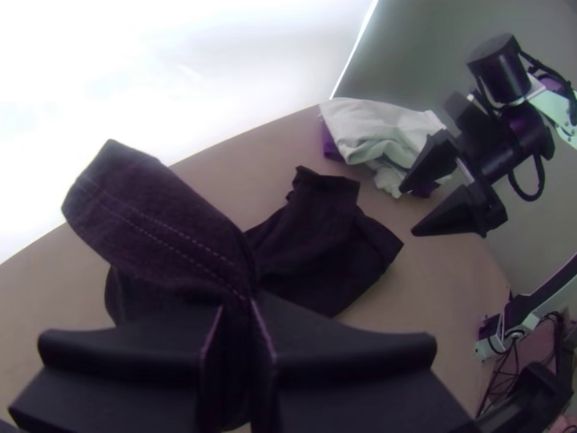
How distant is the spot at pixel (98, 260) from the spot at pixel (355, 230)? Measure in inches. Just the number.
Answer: 14.6
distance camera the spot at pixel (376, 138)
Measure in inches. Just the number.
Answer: 19.6
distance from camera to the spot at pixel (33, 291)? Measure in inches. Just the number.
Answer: 9.0
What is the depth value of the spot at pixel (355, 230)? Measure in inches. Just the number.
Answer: 16.5
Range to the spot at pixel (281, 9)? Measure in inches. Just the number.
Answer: 20.6
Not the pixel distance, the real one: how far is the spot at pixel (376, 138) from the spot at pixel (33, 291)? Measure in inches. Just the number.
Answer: 24.0
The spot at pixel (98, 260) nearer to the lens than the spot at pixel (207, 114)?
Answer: yes
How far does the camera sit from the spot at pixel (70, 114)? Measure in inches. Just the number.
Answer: 12.5
